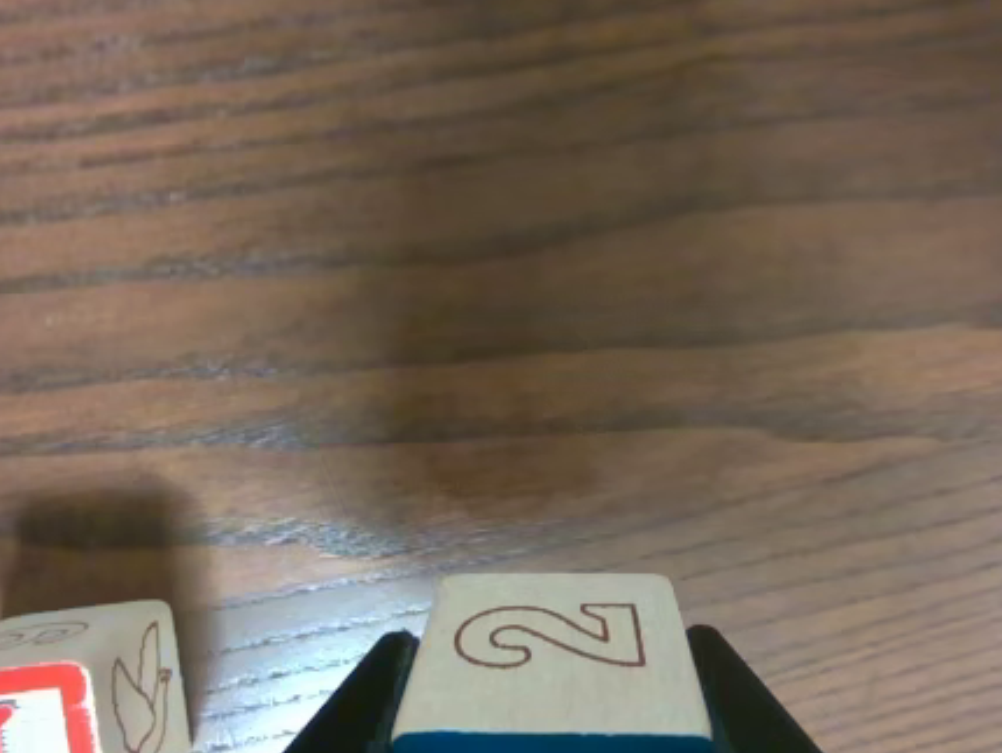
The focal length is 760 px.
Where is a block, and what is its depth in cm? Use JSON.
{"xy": [551, 730], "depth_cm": 7.2}
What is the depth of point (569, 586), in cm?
9.8
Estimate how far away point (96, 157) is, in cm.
13.1
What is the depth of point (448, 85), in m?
0.14
